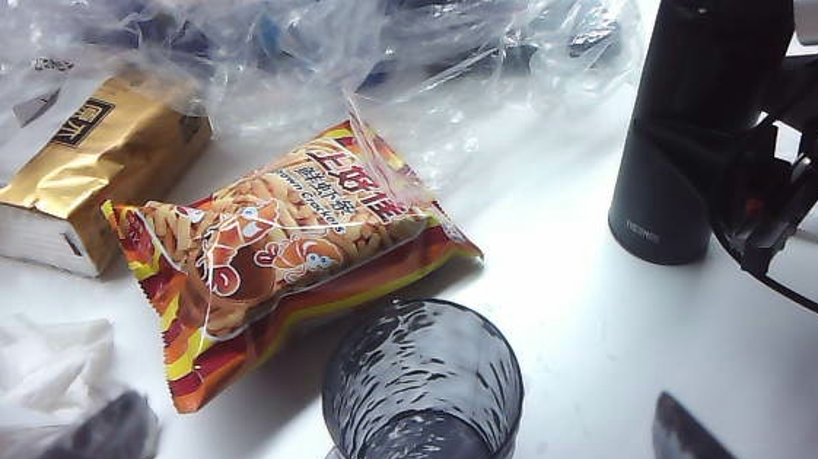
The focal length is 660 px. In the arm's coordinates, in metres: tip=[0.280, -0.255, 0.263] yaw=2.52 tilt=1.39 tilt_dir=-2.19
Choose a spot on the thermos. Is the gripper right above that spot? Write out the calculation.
Thermos: at (699, 79)
Going straight down, the gripper lands: below the picture
Gap right in the picture ≈ 0.122 m
Gap up in the picture ≈ 0.223 m
Picture right, in the arm's axes = (cos(yaw), sin(yaw)) = (cos(2.52), sin(2.52)) = (-0.813, 0.582)
Picture up, in the arm's axes = (-sin(yaw), cos(yaw)) = (-0.582, -0.813)
Move = gap right · picture right + gap up · picture up = 0.122 · (-0.813, 0.582) + 0.223 · (-0.582, -0.813) = (-0.229, -0.110) m
Target = tip + move = (0.280, -0.255) + (-0.229, -0.110) = (0.051, -0.365) m
Length of the move = √((-0.229)² + (-0.110)²) = 0.254 m
Lined up (within 0.02 m)? 0.254 ≥ 0.02, so no
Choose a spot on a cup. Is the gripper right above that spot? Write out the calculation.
Cup: at (423, 399)
Going straight down, the gripper lands: below the picture
Gap right in the picture ≈ -0.013 m
Gap up in the picture ≈ 0.123 m
Picture right, in the arm's axes = (cos(yaw), sin(yaw)) = (cos(2.52), sin(2.52)) = (-0.813, 0.582)
Picture up, in the arm's axes = (-sin(yaw), cos(yaw)) = (-0.582, -0.813)
Move = gap right · picture right + gap up · picture up = -0.013 · (-0.813, 0.582) + 0.123 · (-0.582, -0.813) = (-0.061, -0.108) m
Target = tip + move = (0.280, -0.255) + (-0.061, -0.108) = (0.219, -0.363) m
Length of the move = √((-0.061)² + (-0.108)²) = 0.124 m
Lined up (within 0.02 m)? 0.124 ≥ 0.02, so no
